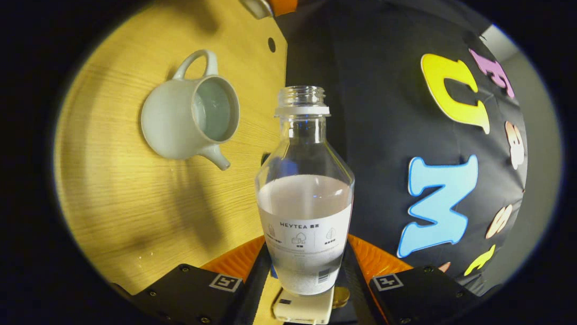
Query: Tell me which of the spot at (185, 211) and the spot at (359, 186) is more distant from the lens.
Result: The spot at (359, 186).
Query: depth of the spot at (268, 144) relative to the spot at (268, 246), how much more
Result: Approx. 12.0 inches.
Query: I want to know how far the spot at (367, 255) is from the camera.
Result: Approx. 3.7 inches.
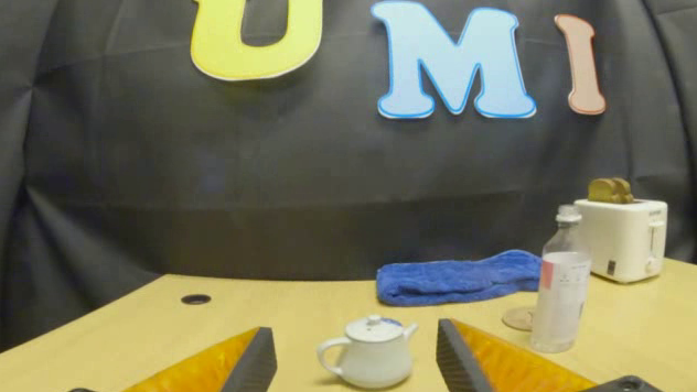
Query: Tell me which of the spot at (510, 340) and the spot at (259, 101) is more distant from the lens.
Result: The spot at (259, 101).
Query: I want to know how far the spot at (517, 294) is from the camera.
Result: Approx. 23.5 inches.
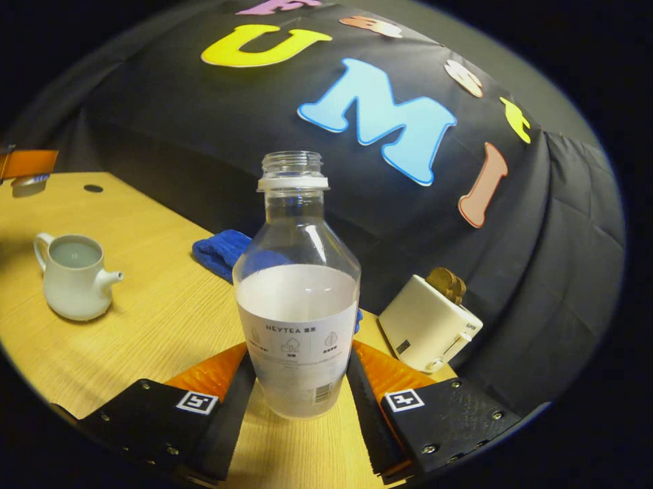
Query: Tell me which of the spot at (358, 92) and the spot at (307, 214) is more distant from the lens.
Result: The spot at (358, 92).
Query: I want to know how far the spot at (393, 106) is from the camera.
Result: Approx. 16.1 inches.
